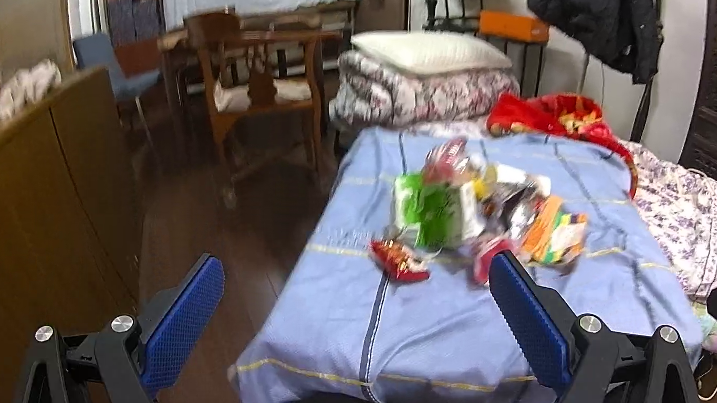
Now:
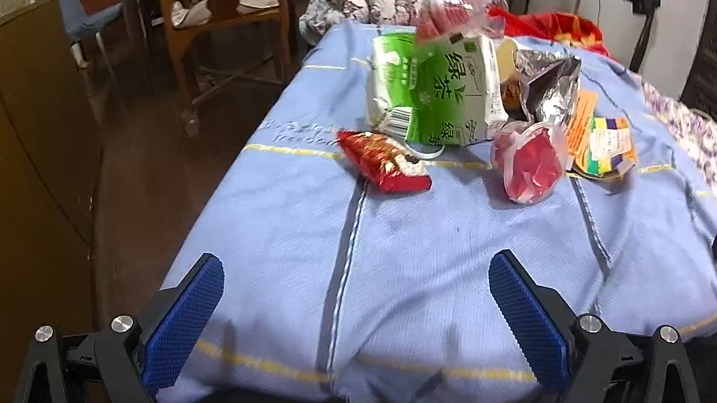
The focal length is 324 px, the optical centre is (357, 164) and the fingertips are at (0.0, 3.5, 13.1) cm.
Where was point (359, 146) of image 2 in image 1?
[384, 252]
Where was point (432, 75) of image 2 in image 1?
[433, 203]
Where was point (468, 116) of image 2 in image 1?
[456, 230]
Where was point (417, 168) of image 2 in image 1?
[421, 266]
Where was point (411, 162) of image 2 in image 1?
[417, 262]
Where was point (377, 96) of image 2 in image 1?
[396, 220]
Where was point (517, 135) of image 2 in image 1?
[484, 244]
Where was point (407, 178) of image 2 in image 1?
[414, 273]
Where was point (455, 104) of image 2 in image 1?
[447, 222]
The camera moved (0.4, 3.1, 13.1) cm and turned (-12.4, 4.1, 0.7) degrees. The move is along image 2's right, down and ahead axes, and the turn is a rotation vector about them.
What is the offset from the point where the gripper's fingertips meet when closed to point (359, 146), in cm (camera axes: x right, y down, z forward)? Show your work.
Match in image 1: (384, 252)
Lens distortion: too large to triangulate
Depth ≈ 21.4 cm
Right of the camera = (x - centre x) × depth / focal length = (359 - 357) × 21.4 / 324 = 0.1 cm
Down from the camera = (y - centre y) × depth / focal length = (146 - 164) × 21.4 / 324 = -1.2 cm
From the fingertips = (right, down, depth) - fingertips = (0.1, -1.2, 21.4) - (0.0, 3.5, 13.1) = (0.1, -4.7, 8.3) cm
Between the fingers? no
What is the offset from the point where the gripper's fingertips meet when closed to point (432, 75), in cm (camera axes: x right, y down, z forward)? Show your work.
Match in image 1: (433, 203)
Lens distortion: too large to triangulate
Depth ≈ 21.9 cm
Right of the camera ≈ 5.3 cm
Down from the camera ≈ -6.3 cm
From the fingertips = (right, down, depth) - fingertips = (5.3, -6.3, 21.9) - (0.0, 3.5, 13.1) = (5.3, -9.8, 8.8) cm
Between the fingers? no
